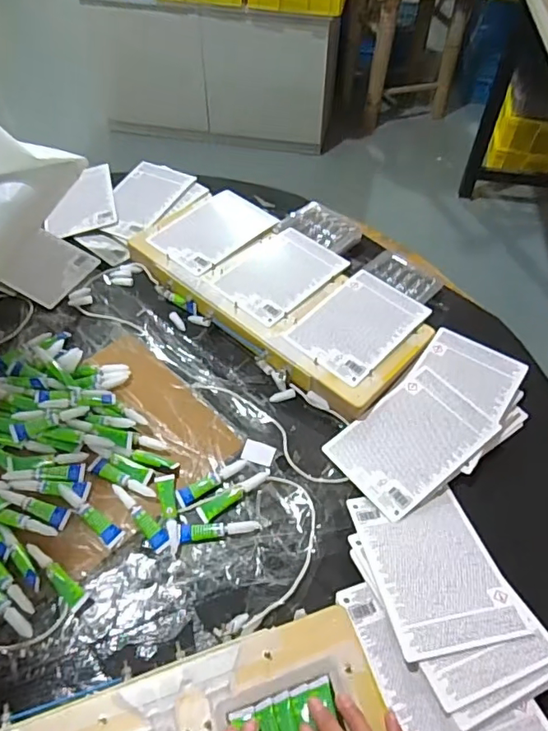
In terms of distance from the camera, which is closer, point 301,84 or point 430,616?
point 430,616

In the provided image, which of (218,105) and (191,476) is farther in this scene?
(218,105)

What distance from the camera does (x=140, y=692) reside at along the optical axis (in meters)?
0.421

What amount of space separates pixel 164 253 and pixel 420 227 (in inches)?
64.96

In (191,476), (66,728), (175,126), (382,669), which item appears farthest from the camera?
(175,126)

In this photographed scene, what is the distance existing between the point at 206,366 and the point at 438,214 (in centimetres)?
183.1

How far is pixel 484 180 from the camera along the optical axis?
242.9cm

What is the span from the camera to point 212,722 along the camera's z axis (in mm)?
412

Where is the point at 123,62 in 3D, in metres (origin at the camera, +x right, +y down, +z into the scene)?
(-0.657, -1.326, 2.321)

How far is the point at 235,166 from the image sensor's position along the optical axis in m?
2.521

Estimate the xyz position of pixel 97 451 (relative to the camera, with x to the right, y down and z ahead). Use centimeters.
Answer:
(-19.3, 9.4, 57.9)

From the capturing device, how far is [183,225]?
2.598ft

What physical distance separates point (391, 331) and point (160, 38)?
211.5cm

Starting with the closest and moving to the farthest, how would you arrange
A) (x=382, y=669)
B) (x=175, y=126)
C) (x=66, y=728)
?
(x=66, y=728) → (x=382, y=669) → (x=175, y=126)

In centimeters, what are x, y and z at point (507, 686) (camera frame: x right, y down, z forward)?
(18.8, 25.9, 42.8)

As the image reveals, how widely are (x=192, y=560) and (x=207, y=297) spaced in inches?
13.10

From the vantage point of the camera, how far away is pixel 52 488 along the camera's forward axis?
544 millimetres

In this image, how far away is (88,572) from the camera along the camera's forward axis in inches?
20.02

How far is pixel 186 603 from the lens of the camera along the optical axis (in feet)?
1.646

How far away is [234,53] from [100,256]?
5.762 ft

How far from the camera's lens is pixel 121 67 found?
2337 millimetres

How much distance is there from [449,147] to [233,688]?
2.534 metres
